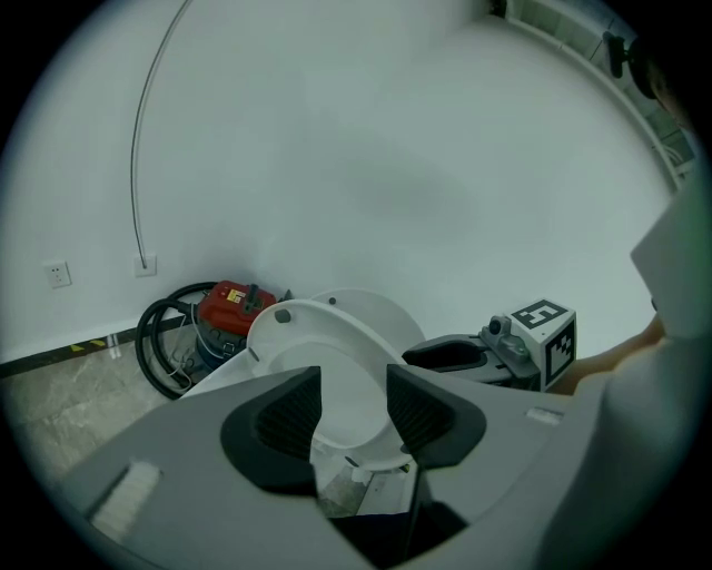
Guess how far pixel (282, 173) is from the lens. Use centimetres. A rough figure will do.
=> about 59 centimeters
Who's farther from the camera here, pixel (295, 185) or pixel (261, 305)?
=> pixel (295, 185)
i need the depth for pixel (404, 232)
Use centimetres. A rough figure will do.
=> about 61 centimeters
I wonder if pixel (319, 180) is further away from the camera than pixel (450, 145).
=> yes
Along the viewing direction, how far away is pixel (435, 172)? Use centimetres. A rough figure will do.
=> about 53 centimeters
How far do you reckon pixel (404, 232) is from pixel (295, 185)? Use centimetres. A rough figure will do.
=> about 54 centimeters
distance from pixel (319, 180) to pixel (282, 173)? Use centimetres. A rough figure will do.
=> about 18 centimeters
How far does pixel (435, 172) sit from pixel (450, 145)? Use centimetres. A rough figure will do.
=> about 14 centimeters
